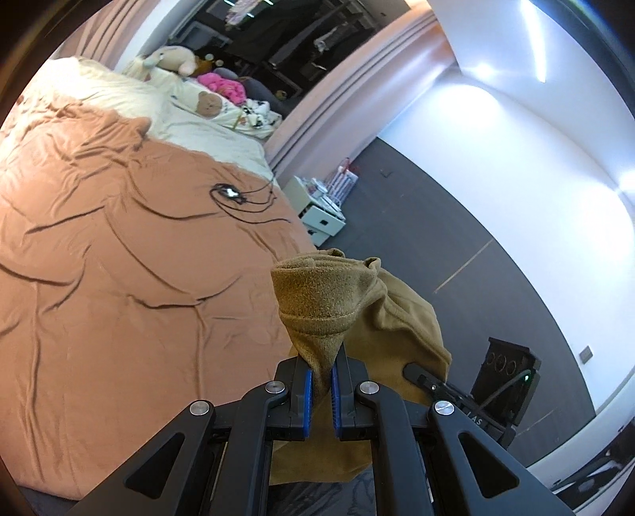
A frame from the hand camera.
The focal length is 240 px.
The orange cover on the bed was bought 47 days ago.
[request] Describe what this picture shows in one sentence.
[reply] A black two-fingered gripper holds up a piece of olive-tan cloth beside a bed with a rust-orange cover, with stuffed toys at the far end and a small white cabinet nearby.
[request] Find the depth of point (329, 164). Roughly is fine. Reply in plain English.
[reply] Roughly 1752 mm from the viewpoint.
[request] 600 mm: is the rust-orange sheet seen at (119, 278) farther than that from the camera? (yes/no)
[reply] no
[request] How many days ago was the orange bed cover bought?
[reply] The orange bed cover was bought 47 days ago.
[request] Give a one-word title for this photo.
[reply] Bedroom
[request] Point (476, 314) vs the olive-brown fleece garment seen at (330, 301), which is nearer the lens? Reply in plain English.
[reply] Looks like the olive-brown fleece garment seen at (330, 301).
